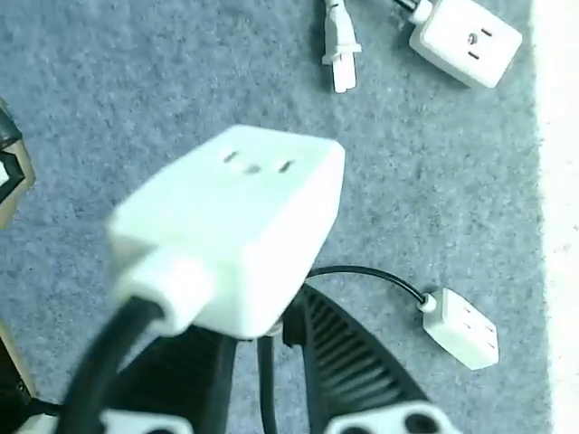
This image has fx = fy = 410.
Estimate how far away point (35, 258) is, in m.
0.227
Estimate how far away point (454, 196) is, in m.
0.251
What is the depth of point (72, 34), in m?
0.202
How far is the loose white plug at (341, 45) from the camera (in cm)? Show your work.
True size ≈ 1.9 cm
Endpoints: (324, 45), (360, 47)
Apparent size = sqrt((360 - 324)^2 + (47 - 45)^2) = 36 px
Depth = focal length * true size / apparent size = 410 * 1.9 / 36 = 21.6 cm
